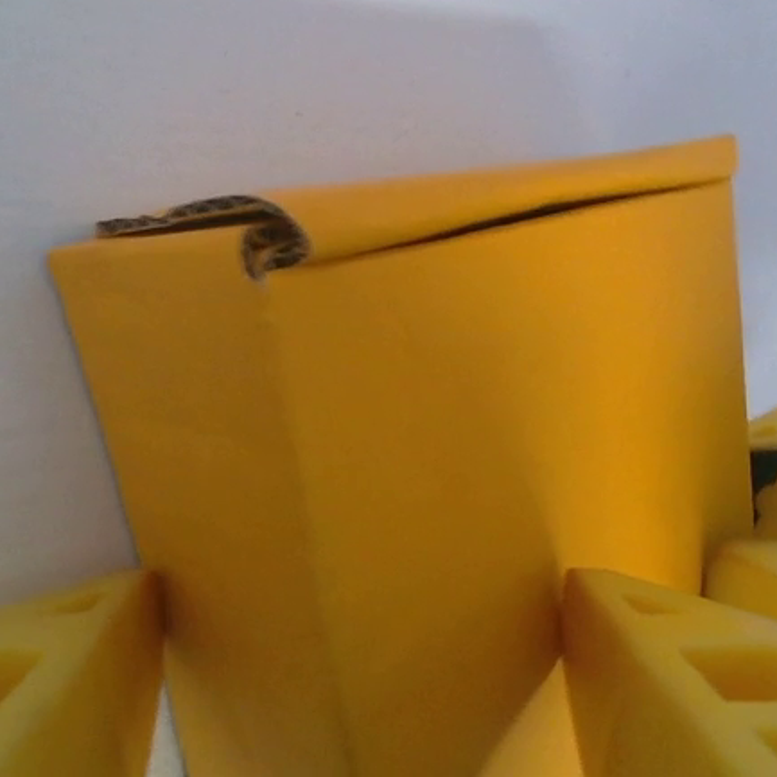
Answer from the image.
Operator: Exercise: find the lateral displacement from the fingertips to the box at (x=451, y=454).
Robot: Right by 1.1 cm.
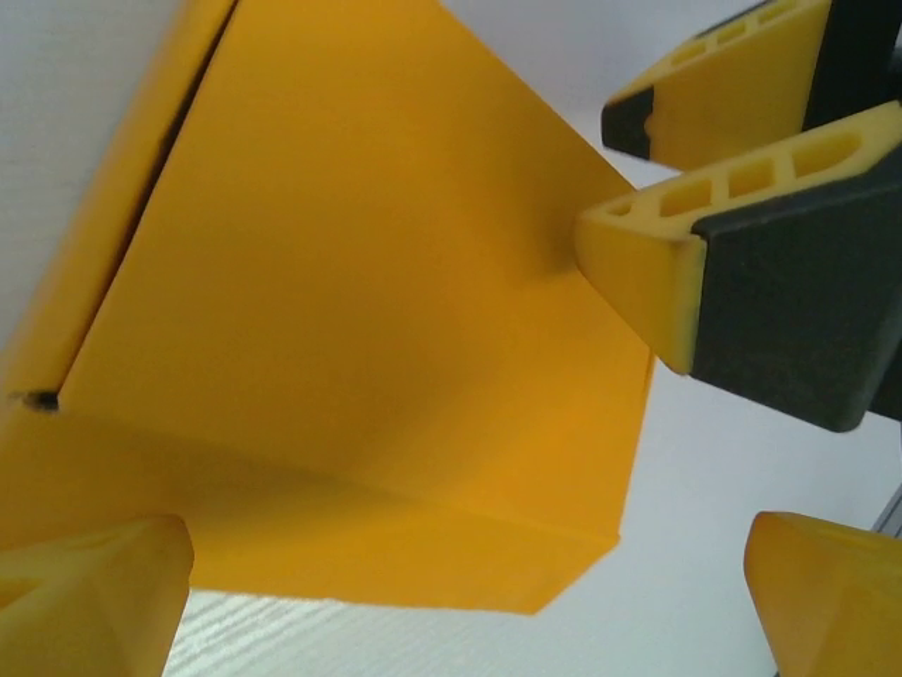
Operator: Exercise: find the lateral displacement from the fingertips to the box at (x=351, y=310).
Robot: Left by 2.1 cm.
